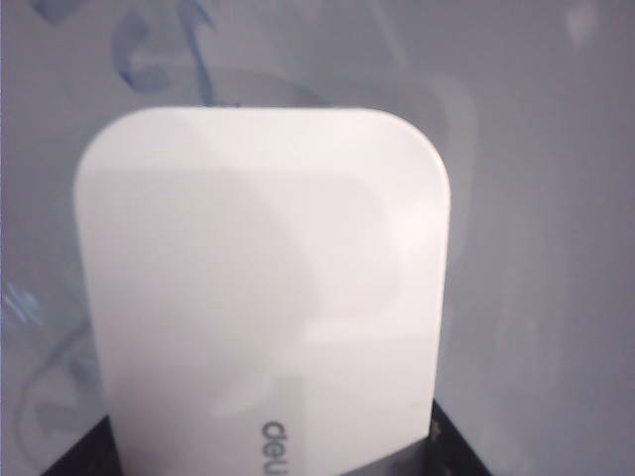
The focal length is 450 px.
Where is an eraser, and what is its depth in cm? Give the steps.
Location: (263, 288)
Endpoints: (86, 291), (443, 291)
Apparent size = 443 - 86 = 357 px
Physical size ≈ 6.6 cm
Depth = focal length * physical size / apparent size = 450 * 6.6 / 357 = 8.3 cm
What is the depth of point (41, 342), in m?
0.185
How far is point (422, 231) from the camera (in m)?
0.083
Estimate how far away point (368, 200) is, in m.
0.081
